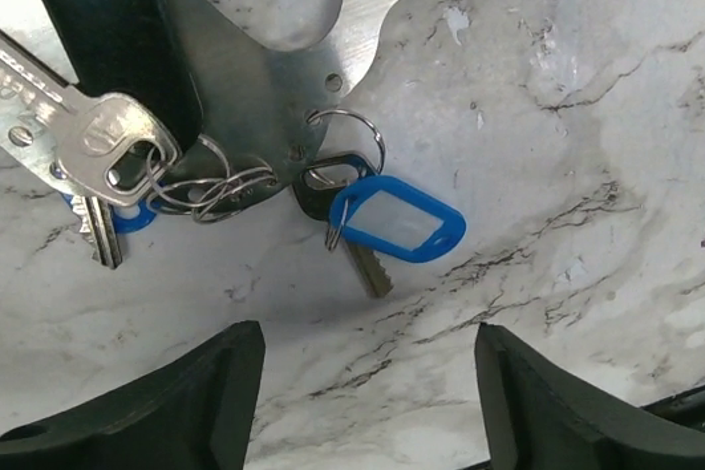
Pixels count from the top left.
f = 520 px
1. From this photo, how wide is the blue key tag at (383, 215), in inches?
Approx. 0.8 in.
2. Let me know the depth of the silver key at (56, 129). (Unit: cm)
Approx. 11.5 cm.
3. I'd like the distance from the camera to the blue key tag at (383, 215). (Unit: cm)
Approx. 15.4 cm.
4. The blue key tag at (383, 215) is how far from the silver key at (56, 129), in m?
Approx. 0.084 m.
